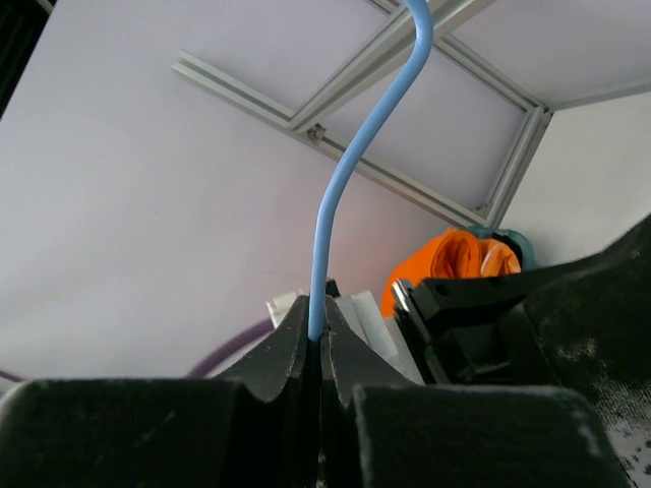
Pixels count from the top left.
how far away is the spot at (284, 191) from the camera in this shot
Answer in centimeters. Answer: 78 centimeters
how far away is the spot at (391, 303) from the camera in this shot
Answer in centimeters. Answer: 80 centimeters
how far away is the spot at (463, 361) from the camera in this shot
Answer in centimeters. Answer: 17 centimeters
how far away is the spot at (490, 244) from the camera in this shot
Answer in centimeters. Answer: 63 centimeters
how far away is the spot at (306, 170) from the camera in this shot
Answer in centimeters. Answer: 79 centimeters
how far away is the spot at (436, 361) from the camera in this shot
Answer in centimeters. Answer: 18 centimeters
